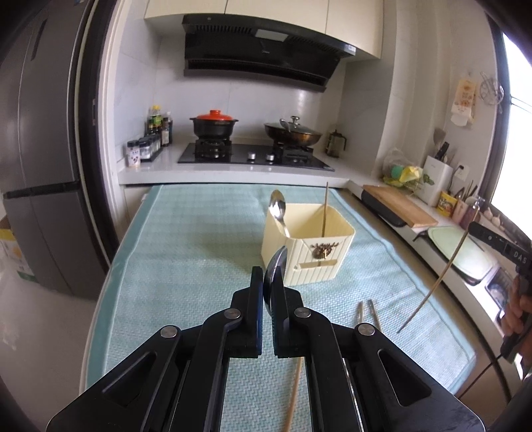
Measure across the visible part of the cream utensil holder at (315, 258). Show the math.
Actual span ≈ 17.9 cm
Edge pixels: (308, 203), (308, 282)
Apparent span = 282 - 203 = 79 px
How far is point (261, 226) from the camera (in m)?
0.598
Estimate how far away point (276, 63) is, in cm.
93.1
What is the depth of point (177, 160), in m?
0.846
